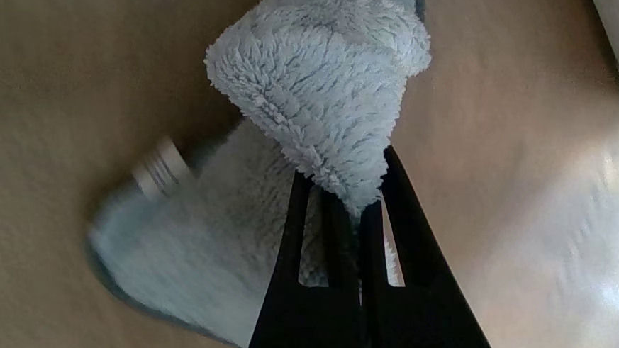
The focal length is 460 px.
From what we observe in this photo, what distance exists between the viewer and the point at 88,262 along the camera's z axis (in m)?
0.194

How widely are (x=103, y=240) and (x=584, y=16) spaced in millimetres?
339

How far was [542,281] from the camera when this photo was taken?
0.440m

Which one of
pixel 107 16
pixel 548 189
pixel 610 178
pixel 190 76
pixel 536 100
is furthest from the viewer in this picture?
pixel 610 178

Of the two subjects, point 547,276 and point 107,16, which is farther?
point 547,276

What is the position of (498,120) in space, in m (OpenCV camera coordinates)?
(0.128, -0.037, 0.313)

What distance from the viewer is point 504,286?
406 millimetres

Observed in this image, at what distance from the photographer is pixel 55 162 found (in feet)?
0.566

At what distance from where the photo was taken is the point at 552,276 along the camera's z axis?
0.451 meters

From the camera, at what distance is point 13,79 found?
0.156 meters

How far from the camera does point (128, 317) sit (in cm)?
21.5

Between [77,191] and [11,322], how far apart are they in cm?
6.1

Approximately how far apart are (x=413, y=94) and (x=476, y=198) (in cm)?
11.5

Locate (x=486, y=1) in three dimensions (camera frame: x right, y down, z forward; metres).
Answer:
(0.103, -0.101, 0.267)

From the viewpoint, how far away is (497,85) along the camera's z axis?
11.77 inches

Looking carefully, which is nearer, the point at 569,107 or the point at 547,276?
the point at 569,107

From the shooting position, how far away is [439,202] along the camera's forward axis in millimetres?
312

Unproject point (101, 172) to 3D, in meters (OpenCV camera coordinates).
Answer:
(-0.083, -0.001, 0.183)

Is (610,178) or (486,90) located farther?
(610,178)

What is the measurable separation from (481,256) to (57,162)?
12.24 inches

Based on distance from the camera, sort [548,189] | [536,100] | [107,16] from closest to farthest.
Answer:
[107,16] < [536,100] < [548,189]

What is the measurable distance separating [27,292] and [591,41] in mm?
387

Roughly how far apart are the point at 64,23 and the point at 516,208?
13.21 inches
